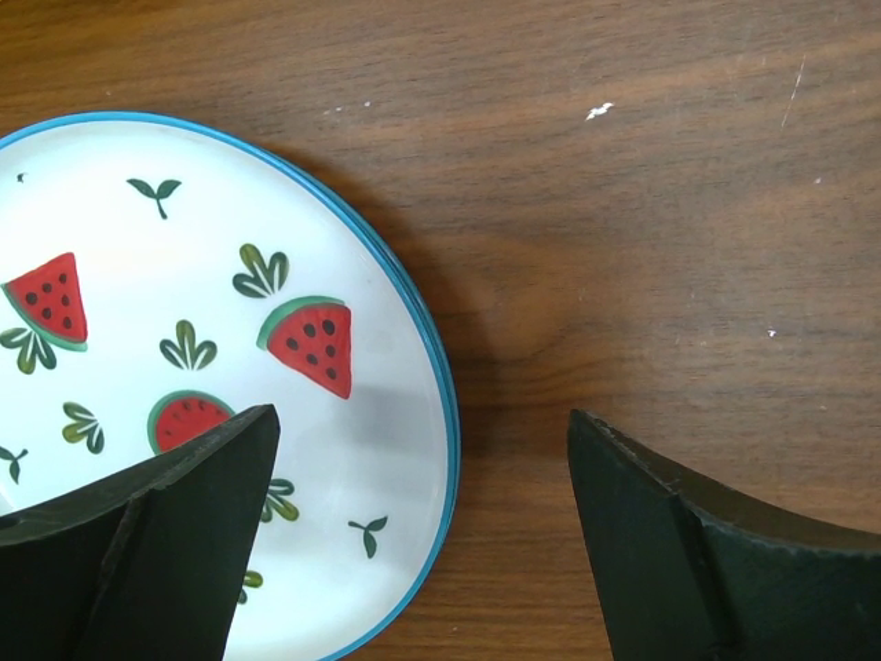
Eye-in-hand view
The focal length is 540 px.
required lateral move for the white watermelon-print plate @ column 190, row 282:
Left
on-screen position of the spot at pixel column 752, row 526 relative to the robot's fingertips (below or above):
Below
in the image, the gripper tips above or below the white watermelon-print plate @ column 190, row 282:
Below
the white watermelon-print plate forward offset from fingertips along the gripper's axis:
52 mm
